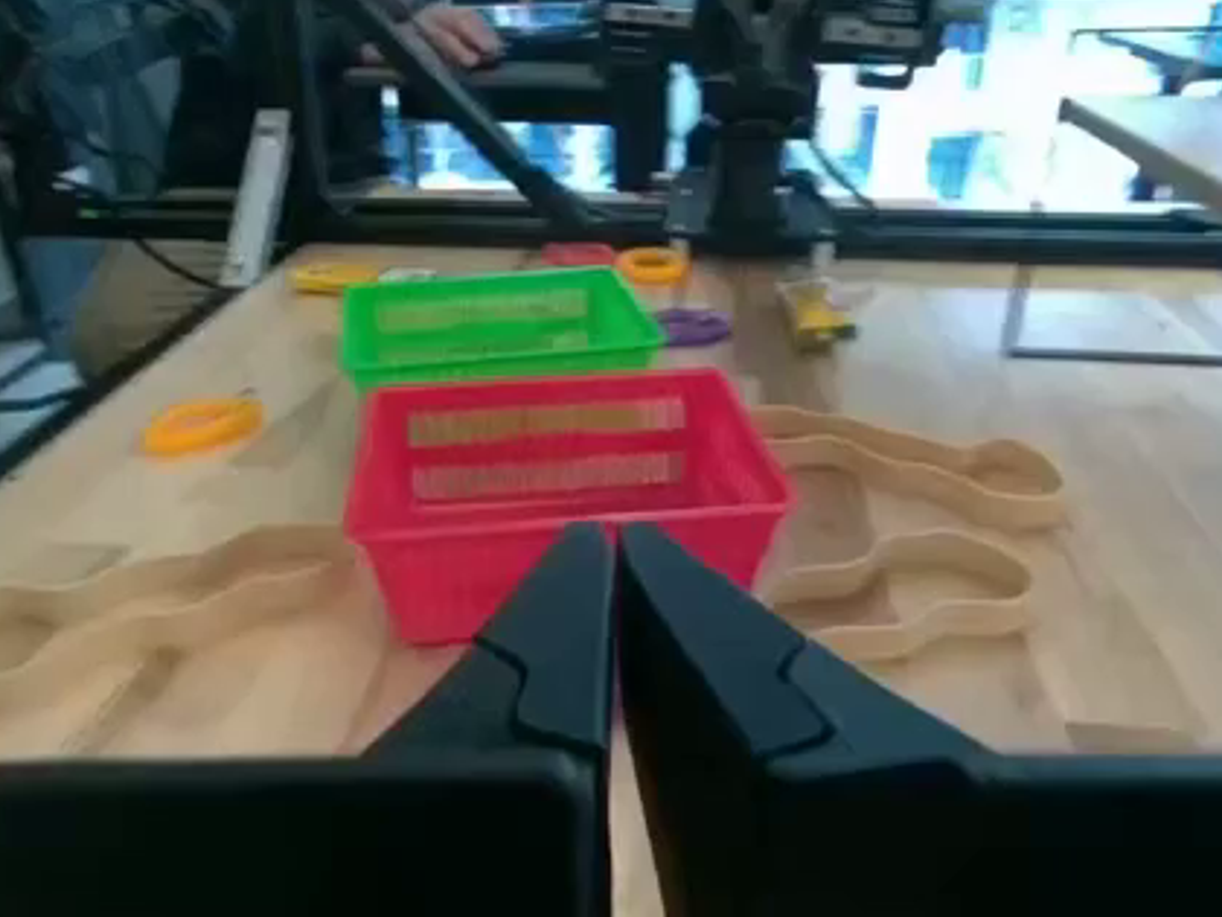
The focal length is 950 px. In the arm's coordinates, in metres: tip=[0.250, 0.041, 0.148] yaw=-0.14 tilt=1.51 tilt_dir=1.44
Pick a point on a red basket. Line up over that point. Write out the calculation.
Red basket: at (496, 461)
Where the gripper would land: below the picture
Offset right in the picture ≈ -0.035 m
Offset up in the picture ≈ 0.271 m
Picture right, in the arm's axes = (cos(yaw), sin(yaw)) = (cos(-0.14), sin(-0.14)) = (0.990, -0.140)
Picture up, in the arm's axes = (-sin(yaw), cos(yaw)) = (0.140, 0.990)
Move = offset right × picture right + offset up × picture up = -0.035 × (0.990, -0.140) + 0.271 × (0.140, 0.990) = (0.003, 0.273) m
Target = tip + move = (0.250, 0.041) + (0.003, 0.273) = (0.253, 0.314) m
Length of the move = √(0.003² + 0.273²) = 0.273 m
Already lined up (within 0.02 m)? 0.273 ≥ 0.02, so no
